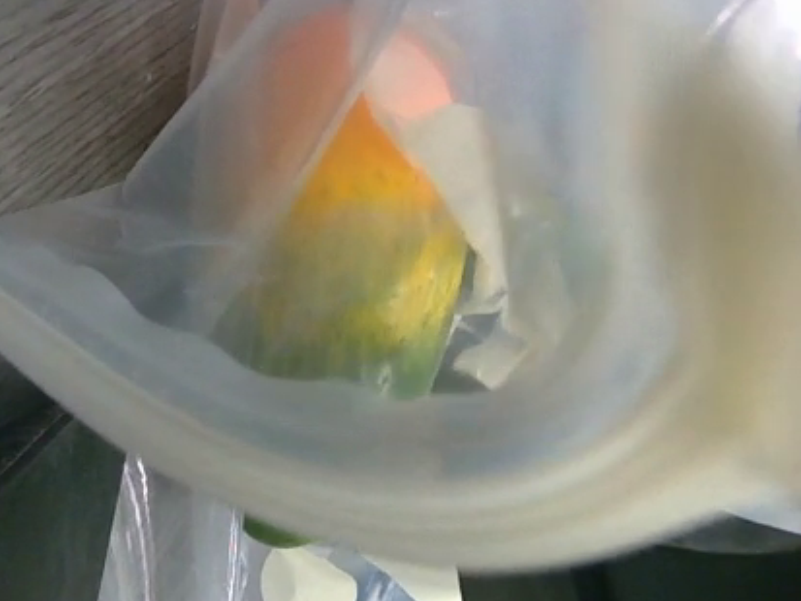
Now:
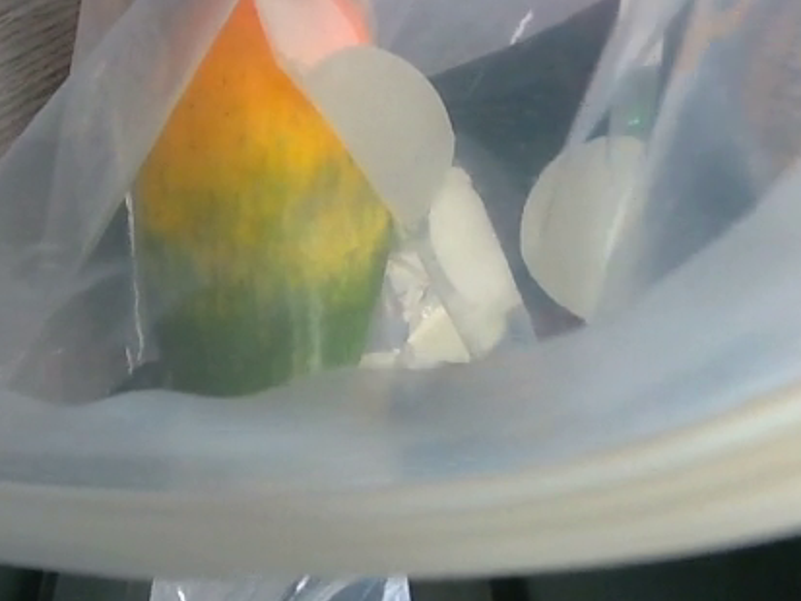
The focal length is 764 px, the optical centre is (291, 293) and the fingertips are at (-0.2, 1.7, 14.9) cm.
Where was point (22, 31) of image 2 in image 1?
[54, 102]
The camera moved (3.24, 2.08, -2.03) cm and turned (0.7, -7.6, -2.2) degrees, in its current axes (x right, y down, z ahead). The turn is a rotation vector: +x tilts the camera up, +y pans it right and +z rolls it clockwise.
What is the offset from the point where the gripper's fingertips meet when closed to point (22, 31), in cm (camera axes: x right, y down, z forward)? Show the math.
In image 1: (54, 102)
Lens distortion: small
Corrected for the turn = (54, 102) rotated by (-0.7, 7.6, 2.2) degrees = (169, 111)
Disparity in x = 169 - 22 = 147 px
Pixels from centre = 169 - 291 = -122 px
Depth = (focal length × move right - pixels from centre × move ahead) / disparity = (764 × 3.24 - (-122) × (-2.03)) / 147 = (2475.36 - 247.66) / 147 = 2227.7 / 147 = 15.2 cm
Right of the camera = (x - centre x) × depth / focal length = (22 - 291) × 15.2 / 764 = -5.4 cm
Down from the camera = (y - centre y) × depth / focal length = (31 - 293) × 15.2 / 764 = -5.2 cm
Offset = (right, down, depth) - fingertips = (-5.4, -5.2, 15.2) - (-0.2, 1.7, 14.9) = (-5.2, -6.9, 0.3) cm
Is that point where the fingertips would close? no
